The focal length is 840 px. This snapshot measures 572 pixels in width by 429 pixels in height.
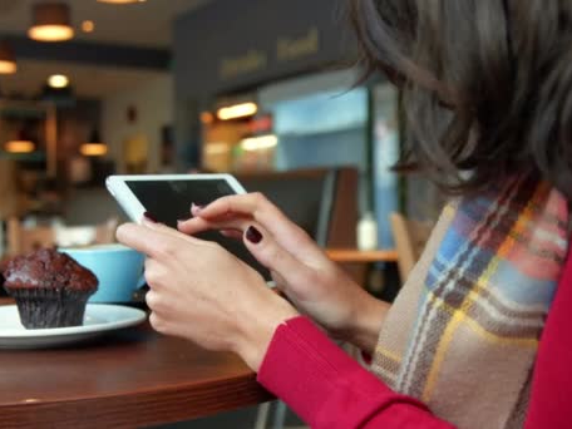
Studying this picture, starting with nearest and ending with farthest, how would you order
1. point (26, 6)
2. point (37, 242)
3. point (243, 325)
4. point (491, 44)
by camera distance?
point (491, 44)
point (243, 325)
point (37, 242)
point (26, 6)

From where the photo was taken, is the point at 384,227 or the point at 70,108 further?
the point at 70,108

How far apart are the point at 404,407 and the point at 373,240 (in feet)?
12.5

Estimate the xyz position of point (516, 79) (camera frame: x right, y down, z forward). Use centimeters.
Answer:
(20, -11, 72)

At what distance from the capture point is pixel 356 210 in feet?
10.0

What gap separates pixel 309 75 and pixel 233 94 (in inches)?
59.0

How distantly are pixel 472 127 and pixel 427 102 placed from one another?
50 millimetres

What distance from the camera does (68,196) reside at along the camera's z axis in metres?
14.6

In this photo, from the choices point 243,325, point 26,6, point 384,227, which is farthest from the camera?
point 26,6

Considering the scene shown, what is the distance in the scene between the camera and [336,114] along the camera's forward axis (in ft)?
22.7

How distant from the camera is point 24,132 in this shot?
1386 centimetres

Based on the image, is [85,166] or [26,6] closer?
[26,6]

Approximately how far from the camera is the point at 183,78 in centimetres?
937

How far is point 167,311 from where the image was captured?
35.7 inches

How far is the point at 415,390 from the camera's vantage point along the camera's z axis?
32.8 inches

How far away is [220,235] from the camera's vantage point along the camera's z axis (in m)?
1.18

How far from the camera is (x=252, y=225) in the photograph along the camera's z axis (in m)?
1.09

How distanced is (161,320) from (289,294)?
0.22 m

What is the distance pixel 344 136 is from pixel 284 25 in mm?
1271

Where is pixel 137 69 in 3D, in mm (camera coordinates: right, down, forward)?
(-1920, -1871, 10808)

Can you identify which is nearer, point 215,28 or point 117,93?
point 215,28

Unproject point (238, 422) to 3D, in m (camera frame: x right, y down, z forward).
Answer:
(-0.06, 0.25, 1.03)

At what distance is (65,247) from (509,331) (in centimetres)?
84
